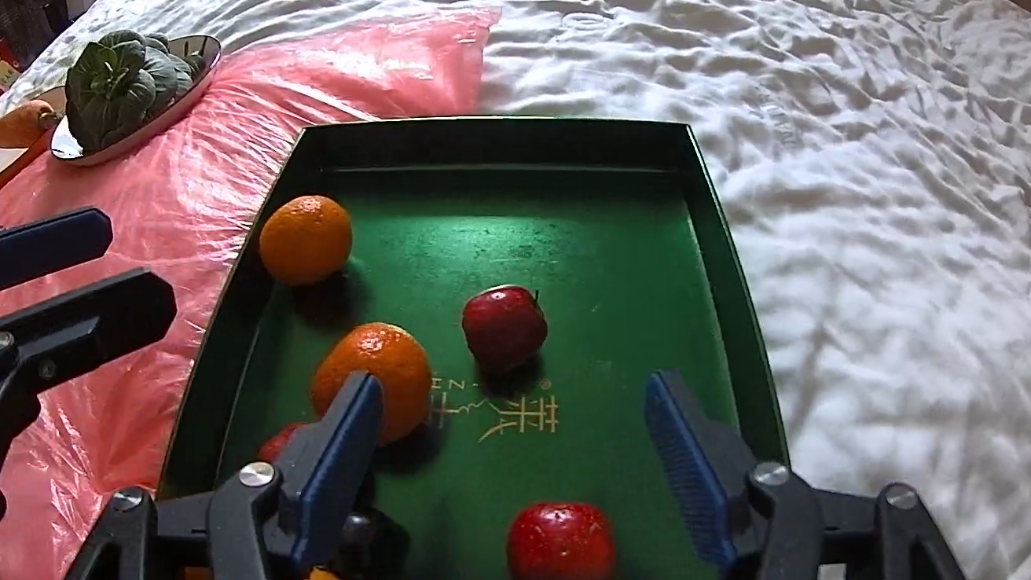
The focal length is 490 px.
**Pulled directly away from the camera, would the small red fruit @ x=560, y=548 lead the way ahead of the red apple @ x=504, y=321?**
no

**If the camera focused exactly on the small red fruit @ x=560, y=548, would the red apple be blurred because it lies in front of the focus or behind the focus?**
behind the focus

